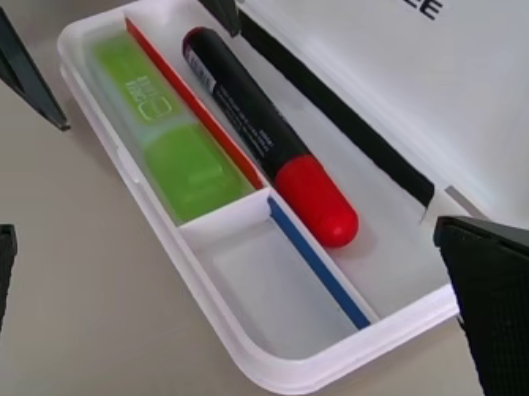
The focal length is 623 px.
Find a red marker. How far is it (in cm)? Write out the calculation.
Pixel: (266, 133)
Edges: (251, 152), (288, 122)
Size in the image = √((288 - 251)² + (152 - 122)²) = 48 px
True size ≈ 1.8 cm
Depth = focal length × true size / size in the image = 623 × 1.8 / 48 = 23.4 cm
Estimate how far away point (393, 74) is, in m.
0.23
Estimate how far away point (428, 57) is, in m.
0.21
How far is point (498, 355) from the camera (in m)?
0.08
